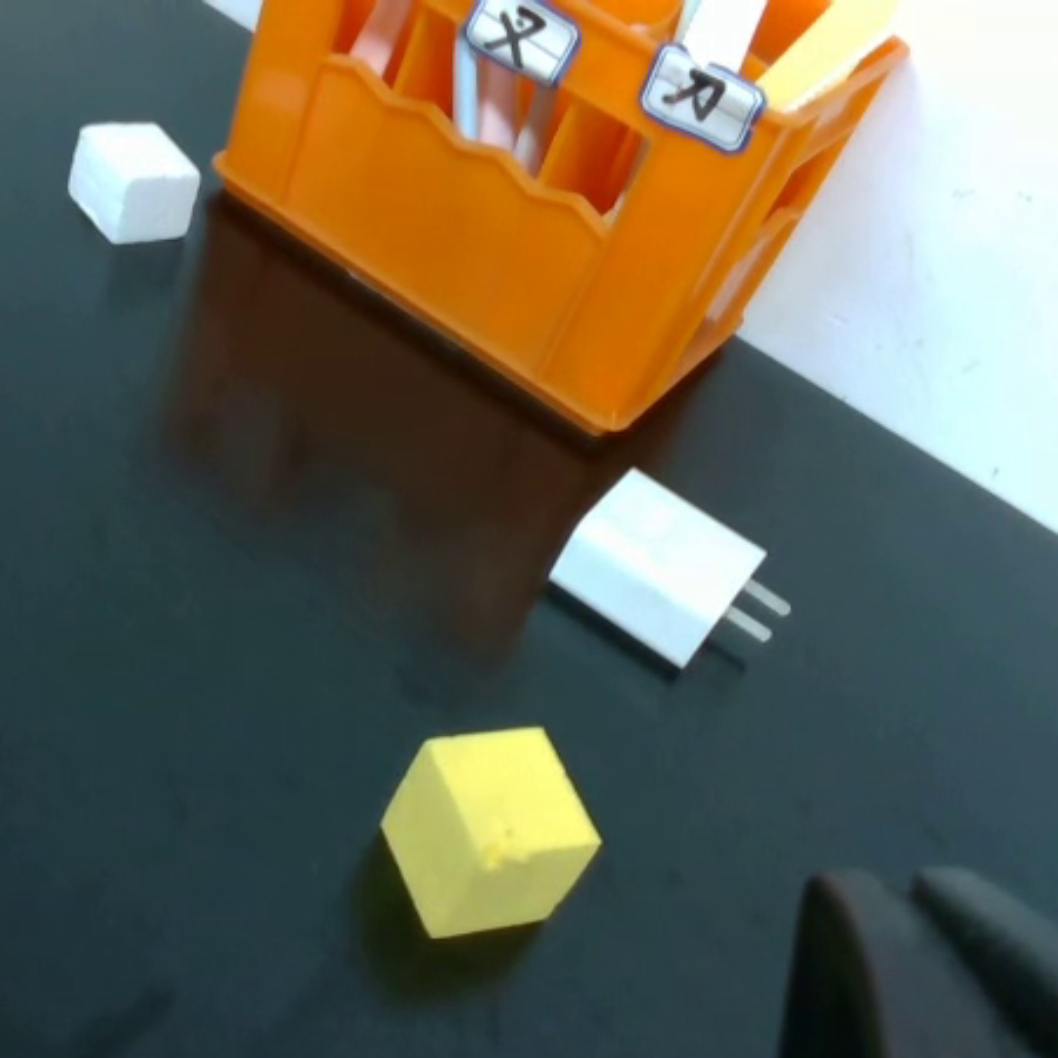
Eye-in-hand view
Prompt: Set the gripper width for the yellow cube: how wide is it?
Response: around 4.9cm

Prompt: depth of the charger
Response: around 43.6cm

Prompt: Camera-to-yellow cube range?
Response: around 33.2cm

